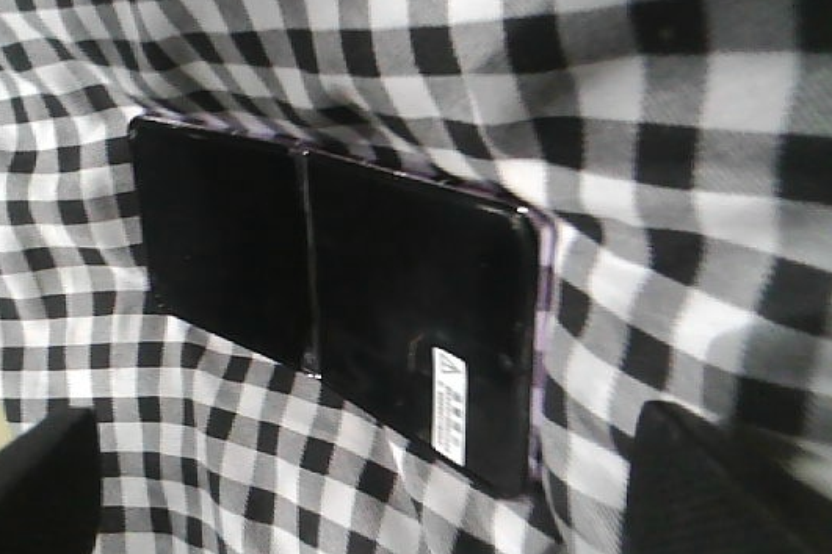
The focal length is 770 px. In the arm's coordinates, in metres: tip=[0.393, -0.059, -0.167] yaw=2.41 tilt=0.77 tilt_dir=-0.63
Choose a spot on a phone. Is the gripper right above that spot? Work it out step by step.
Phone: at (387, 284)
Where the gripper would land: (554, 343)
Offset right in the image ≈ -0.050 m
Offset up in the image ≈ -0.006 m, ignoring height (the point only appears above the landing spot because of the viewpoint)
Image right, in the arm's axes = (cos(yaw), sin(yaw)) = (cos(2.41), sin(2.41)) = (-0.744, 0.668)
Image up, in the arm's axes = (-sin(yaw), cos(yaw)) = (-0.668, -0.744)
Move = offset right * image right + offset up * image up = -0.050 * (-0.744, 0.668) + (-0.006) * (-0.668, -0.744) = (0.041, -0.029) m
New position = tip + move = (0.393, -0.059) + (0.041, -0.029) = (0.434, -0.088) m
Distance to move = sqrt(0.041^2 + (-0.029)^2) = 0.050 m
Lined up (within 0.02 m)? 0.050 >= 0.02, so no
